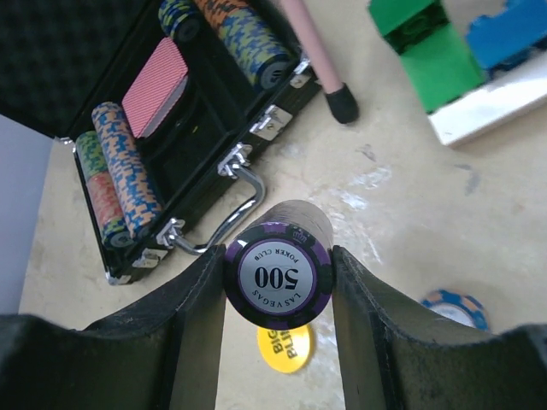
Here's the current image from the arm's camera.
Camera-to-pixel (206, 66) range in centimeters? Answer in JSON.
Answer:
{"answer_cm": 36.8}
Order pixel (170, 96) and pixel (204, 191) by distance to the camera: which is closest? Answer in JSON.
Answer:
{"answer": "pixel (204, 191)"}
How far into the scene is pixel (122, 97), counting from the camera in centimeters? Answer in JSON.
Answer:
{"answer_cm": 43.4}
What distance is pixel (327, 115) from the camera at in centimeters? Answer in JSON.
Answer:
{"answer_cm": 28.8}
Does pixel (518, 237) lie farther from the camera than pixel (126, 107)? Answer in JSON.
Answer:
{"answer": false}
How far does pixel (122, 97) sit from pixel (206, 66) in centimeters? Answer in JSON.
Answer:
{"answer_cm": 12.8}
